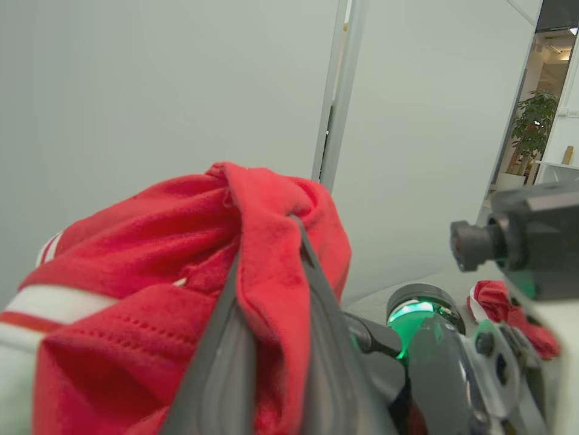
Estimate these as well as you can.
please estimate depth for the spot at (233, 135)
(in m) 0.631 metres
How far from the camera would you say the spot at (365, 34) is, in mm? 708 millimetres
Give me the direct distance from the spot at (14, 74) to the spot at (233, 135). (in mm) 377 millimetres
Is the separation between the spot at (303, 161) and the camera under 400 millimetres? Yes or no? no
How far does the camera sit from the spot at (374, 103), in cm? 79.8 centimetres
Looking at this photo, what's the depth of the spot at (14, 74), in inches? 15.9 inches
